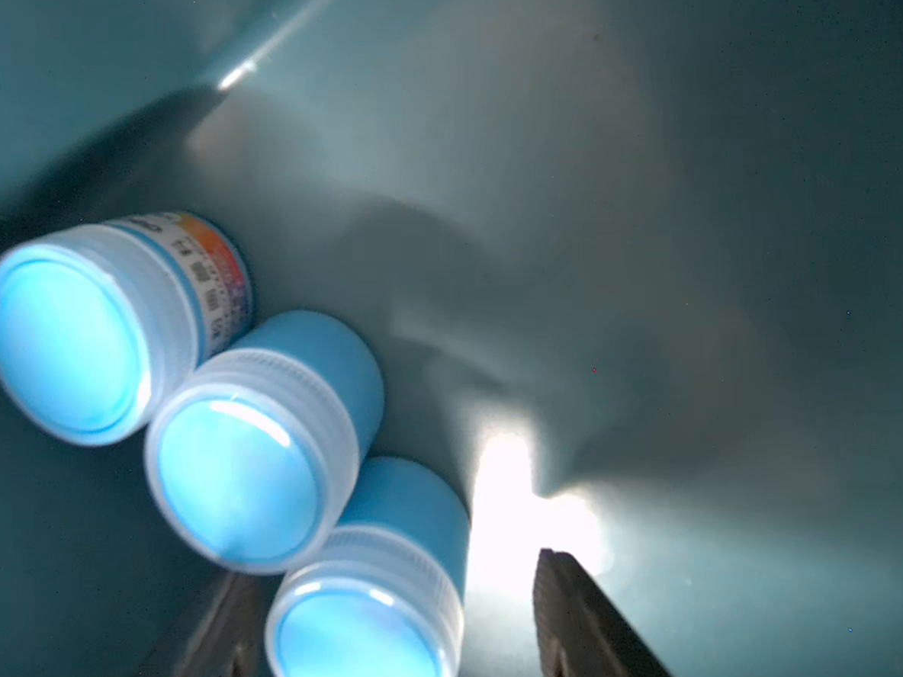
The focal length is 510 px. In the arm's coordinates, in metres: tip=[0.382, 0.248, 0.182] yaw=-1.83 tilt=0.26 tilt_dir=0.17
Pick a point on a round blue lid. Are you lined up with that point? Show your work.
Round blue lid: pixel (366, 662)
Where the gripper would land: (403, 587)
Gap right in the picture ≈ -0.006 m
Gap up in the picture ≈ -0.009 m
Picture right, in the arm's axes = (cos(yaw), sin(yaw)) = (cos(-1.83), sin(-1.83)) = (-0.256, -0.967)
Picture up, in the arm's axes = (-sin(yaw), cos(yaw)) = (0.967, -0.256)
Move = gap right × picture right + gap up × picture up = -0.006 × (-0.256, -0.967) + (-0.009) × (0.967, -0.256) = (-0.007, 0.008) m
Goal = tip + move = (0.382, 0.248) + (-0.007, 0.008) = (0.375, 0.256) m
Distance to move = √((-0.007)² + 0.008²) = 0.011 m
Lined up (within 0.02 m)? 0.011 < 0.02, so yes
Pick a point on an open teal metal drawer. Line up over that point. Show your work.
Open teal metal drawer: pixel (724, 162)
Where the gripper would land: (403, 587)
Gap right in the picture ≈ 0.054 m
Gap up in the picture ≈ 0.072 m
Picture right, in the arm's axes = (cos(yaw), sin(yaw)) = (cos(-1.83), sin(-1.83)) = (-0.256, -0.967)
Picture up, in the arm's axes = (-sin(yaw), cos(yaw)) = (0.967, -0.256)
Move = gap right × picture right + gap up × picture up = 0.054 × (-0.256, -0.967) + 0.072 × (0.967, -0.256) = (0.056, -0.071) m
Goal = tip + move = (0.382, 0.248) + (0.056, -0.071) = (0.438, 0.177) m
Distance to move = √(0.056² + (-0.071)²) = 0.090 m
Lined up before the move (within 0.02 m)? 0.090 ≥ 0.02, so no
